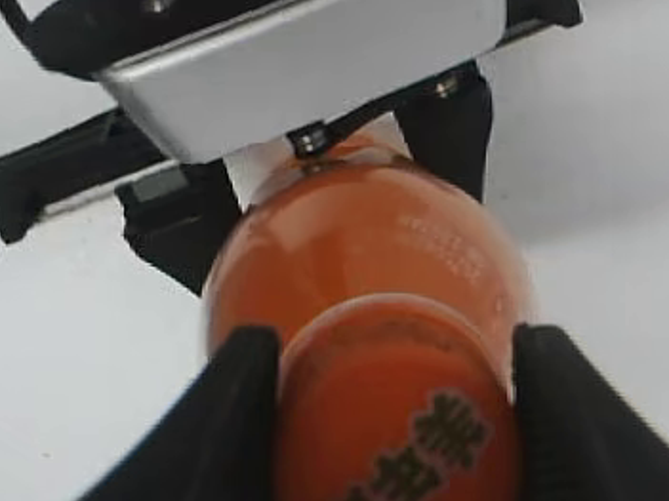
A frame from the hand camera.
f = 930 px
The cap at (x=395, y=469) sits 1.9cm from the gripper's fingertips.
